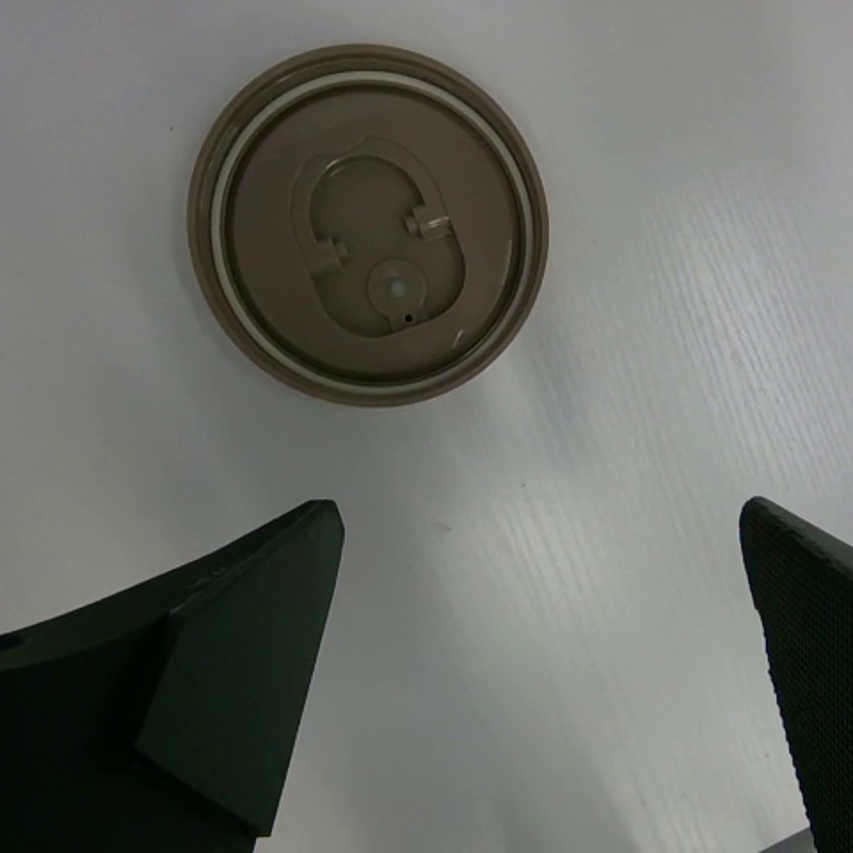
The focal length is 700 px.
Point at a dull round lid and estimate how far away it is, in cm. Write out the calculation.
Pixel: (368, 221)
Endpoints: (367, 47), (367, 404)
Size in the image = 404 − 47 = 357 px
Actual size ≈ 11.8 cm
Depth = focal length × actual size / size in the image = 700 × 11.8 / 357 = 23.1 cm
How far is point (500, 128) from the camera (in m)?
0.234
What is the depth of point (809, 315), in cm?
27.0
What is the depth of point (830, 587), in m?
0.103
